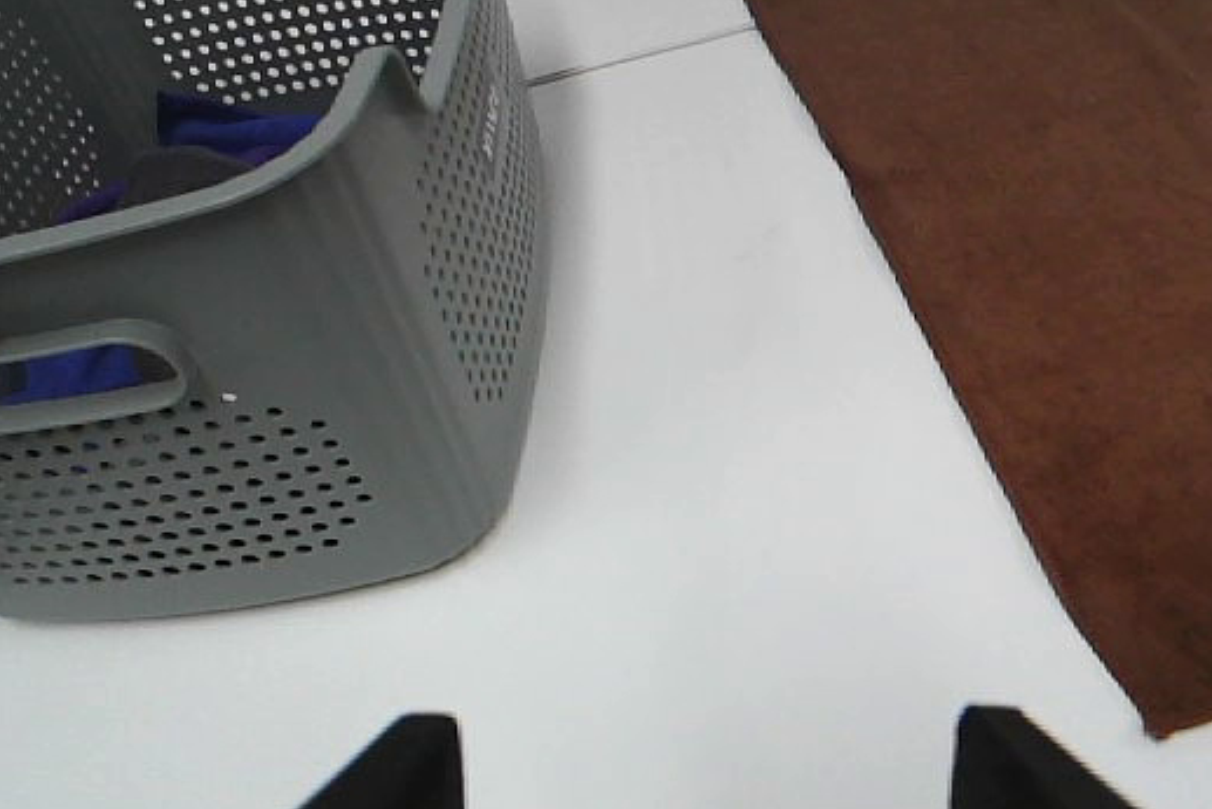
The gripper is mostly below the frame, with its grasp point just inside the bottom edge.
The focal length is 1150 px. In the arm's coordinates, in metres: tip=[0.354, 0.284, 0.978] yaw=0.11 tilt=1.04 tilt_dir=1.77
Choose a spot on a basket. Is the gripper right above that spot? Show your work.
Basket: at (334, 308)
Going straight down, the gripper lands: below the picture
Error right in the picture ~ -0.126 m
Error up in the picture ~ 0.210 m
Picture right, in the arm's axes = (cos(yaw), sin(yaw)) = (cos(0.11), sin(0.11)) = (0.994, 0.110)
Picture up, in the arm's axes = (-sin(yaw), cos(yaw)) = (-0.110, 0.994)
Move = error right * picture right + error up * picture up = -0.126 * (0.994, 0.110) + 0.210 * (-0.110, 0.994) = (-0.148, 0.195) m
Target = tip + move = (0.354, 0.284) + (-0.148, 0.195) = (0.206, 0.479) m
Distance to move = sqrt((-0.148)**2 + 0.195**2) = 0.245 m
Lined up (within 0.02 m)? 0.245 >= 0.02, so no
